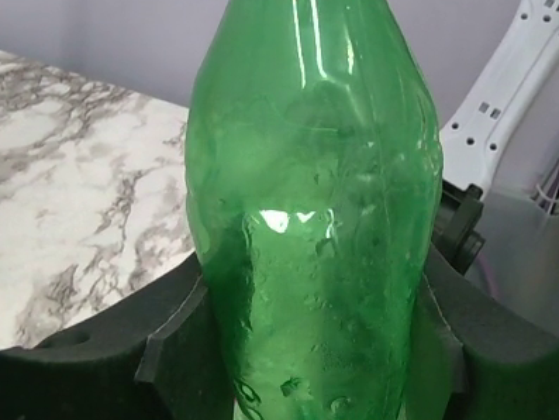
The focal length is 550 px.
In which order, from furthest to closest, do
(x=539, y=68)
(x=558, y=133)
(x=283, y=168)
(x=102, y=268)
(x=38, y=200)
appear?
1. (x=558, y=133)
2. (x=38, y=200)
3. (x=102, y=268)
4. (x=539, y=68)
5. (x=283, y=168)

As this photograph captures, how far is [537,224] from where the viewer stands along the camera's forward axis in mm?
708

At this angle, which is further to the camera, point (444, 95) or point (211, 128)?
point (444, 95)

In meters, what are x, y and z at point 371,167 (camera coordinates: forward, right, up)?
(0.094, 0.016, 0.007)

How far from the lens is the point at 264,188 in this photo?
9.4 cm

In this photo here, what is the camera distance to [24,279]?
45.4cm

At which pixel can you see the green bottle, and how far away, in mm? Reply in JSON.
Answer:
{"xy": [316, 189], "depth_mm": 93}

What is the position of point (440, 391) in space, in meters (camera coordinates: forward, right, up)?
(0.032, 0.009, -0.010)

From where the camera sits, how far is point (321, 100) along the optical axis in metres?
0.092

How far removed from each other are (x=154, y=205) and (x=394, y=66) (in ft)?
1.577

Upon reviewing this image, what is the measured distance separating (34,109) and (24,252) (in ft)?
0.717

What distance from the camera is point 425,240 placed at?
107 mm

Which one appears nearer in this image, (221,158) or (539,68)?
(221,158)

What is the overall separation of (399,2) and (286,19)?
61.1cm

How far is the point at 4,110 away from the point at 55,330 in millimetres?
297

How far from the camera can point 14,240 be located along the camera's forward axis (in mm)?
481

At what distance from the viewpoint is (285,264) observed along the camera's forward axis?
0.094m

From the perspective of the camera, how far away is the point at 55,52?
2.436ft
